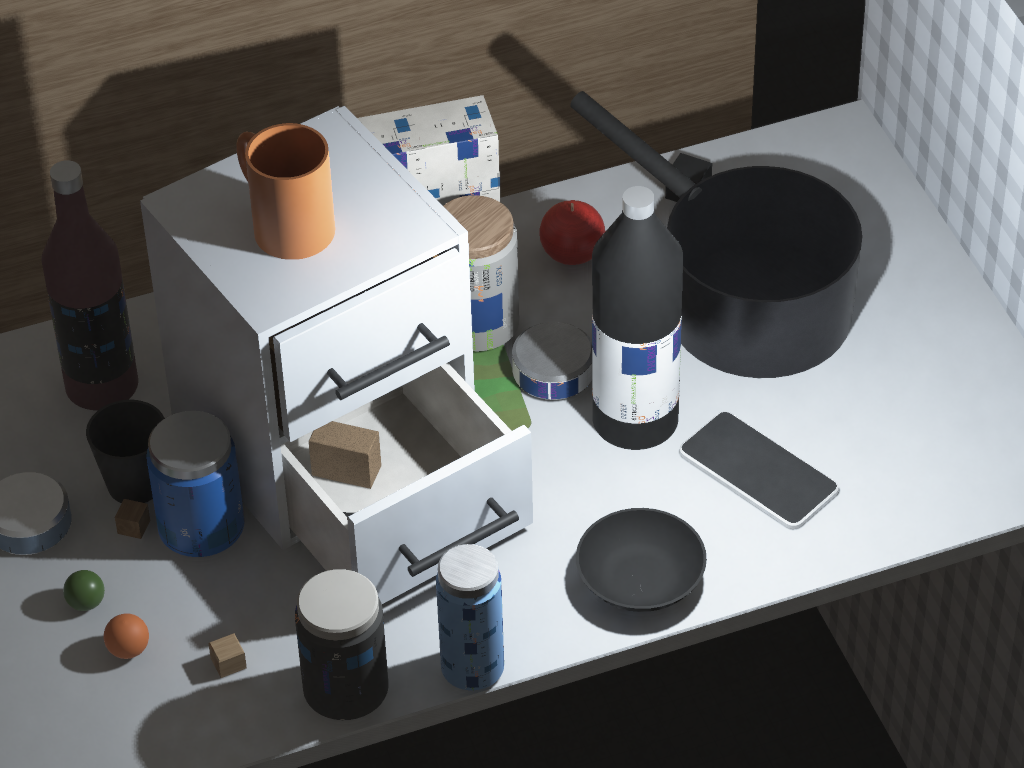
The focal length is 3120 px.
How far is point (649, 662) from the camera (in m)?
4.12
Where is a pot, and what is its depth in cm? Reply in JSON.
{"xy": [755, 259], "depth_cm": 332.5}
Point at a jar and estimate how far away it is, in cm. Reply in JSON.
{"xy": [341, 645], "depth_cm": 283.8}
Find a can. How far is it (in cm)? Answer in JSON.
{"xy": [32, 513], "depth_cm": 306.1}
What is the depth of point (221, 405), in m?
3.03
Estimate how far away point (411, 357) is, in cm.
292.0
